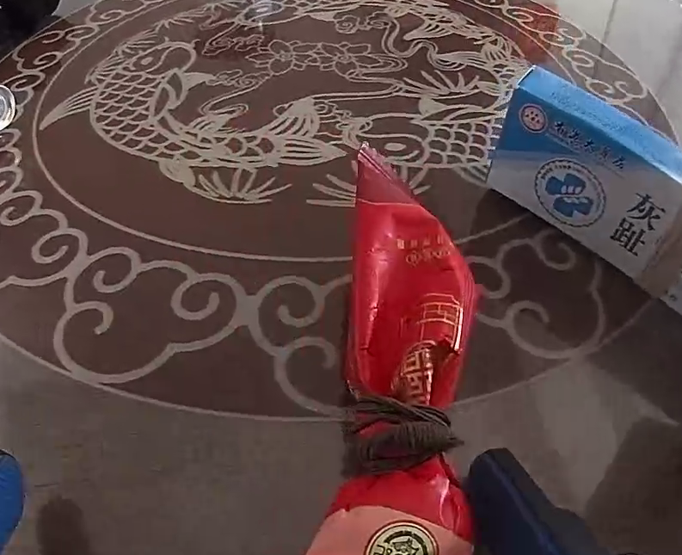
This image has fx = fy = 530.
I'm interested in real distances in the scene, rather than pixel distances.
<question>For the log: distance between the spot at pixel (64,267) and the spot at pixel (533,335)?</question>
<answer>0.144 metres</answer>
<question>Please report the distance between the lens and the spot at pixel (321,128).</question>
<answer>0.198 metres</answer>
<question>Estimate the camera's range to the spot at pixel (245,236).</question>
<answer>0.162 metres</answer>
